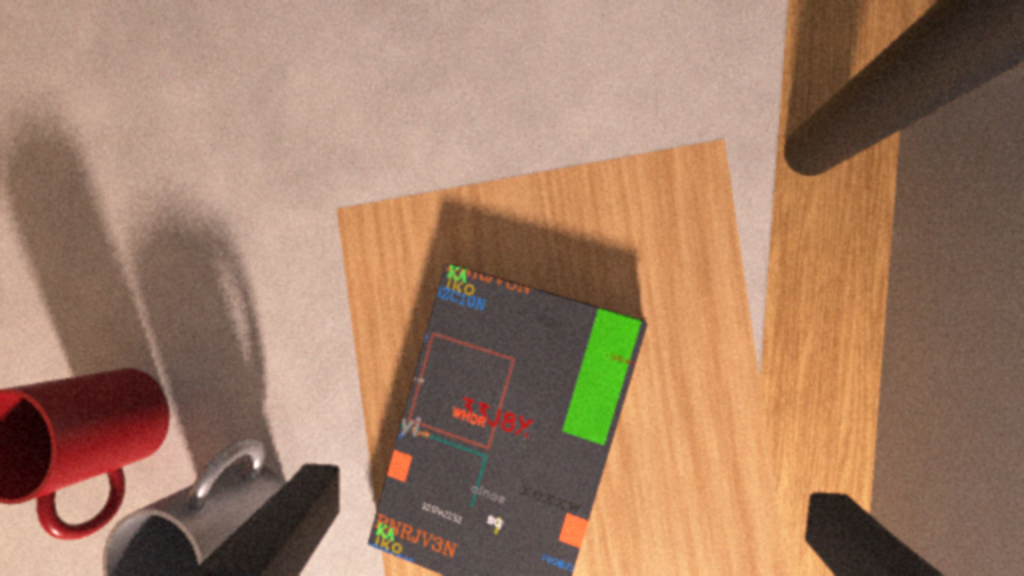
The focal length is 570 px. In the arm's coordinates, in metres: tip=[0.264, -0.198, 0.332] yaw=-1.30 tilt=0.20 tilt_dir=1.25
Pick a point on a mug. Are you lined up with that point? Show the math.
Mug: pixel (194, 514)
Going straight down, the gripper lands at: (608, 349)
Offset right in the picture ≈ -0.236 m
Offset up in the picture ≈ -0.109 m
Picture right, in the arm's axes = (cos(yaw), sin(yaw)) = (cos(-1.30), sin(-1.30)) = (0.267, -0.964)
Picture up, in the arm's axes = (-sin(yaw), cos(yaw)) = (0.964, 0.267)
Move = offset right × picture right + offset up × picture up = -0.236 × (0.267, -0.964) + (-0.109) × (0.964, 0.267) = (-0.168, 0.198) m
New position = tip + move = (0.264, -0.198) + (-0.168, 0.198) = (0.096, 0.000) m
Distance to move = √((-0.168)² + 0.198²) = 0.260 m
Lined up (within 0.02 m)? 0.260 ≥ 0.02, so no
